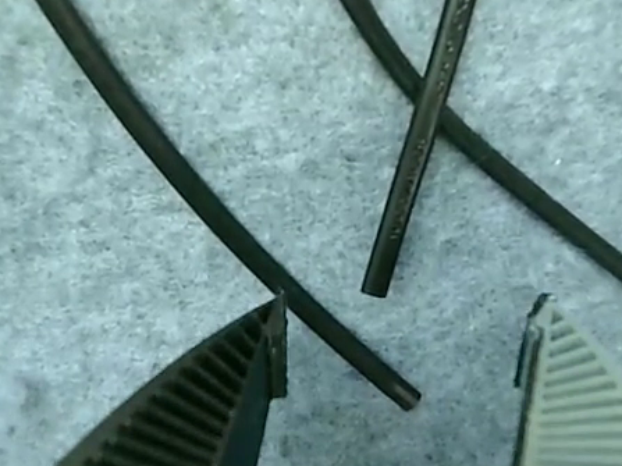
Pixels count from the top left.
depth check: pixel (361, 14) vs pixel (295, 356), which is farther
pixel (295, 356)
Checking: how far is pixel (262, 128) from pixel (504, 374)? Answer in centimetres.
approximately 8 centimeters
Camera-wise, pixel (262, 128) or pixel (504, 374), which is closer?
pixel (262, 128)
